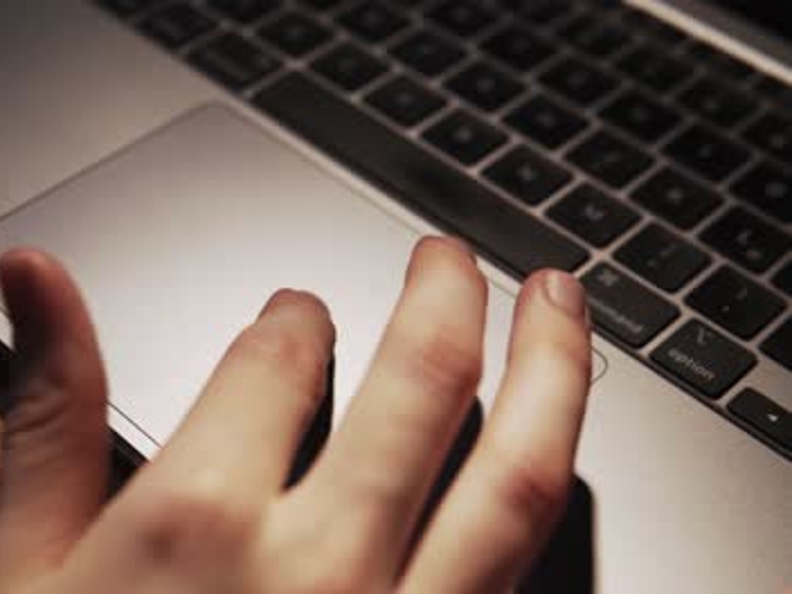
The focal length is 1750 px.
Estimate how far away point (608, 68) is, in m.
0.47
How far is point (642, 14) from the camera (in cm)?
47.8
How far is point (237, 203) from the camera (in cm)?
43.0
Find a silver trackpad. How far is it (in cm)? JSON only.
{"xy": [214, 259], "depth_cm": 41.4}
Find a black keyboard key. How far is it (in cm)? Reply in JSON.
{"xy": [419, 178], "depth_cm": 43.5}
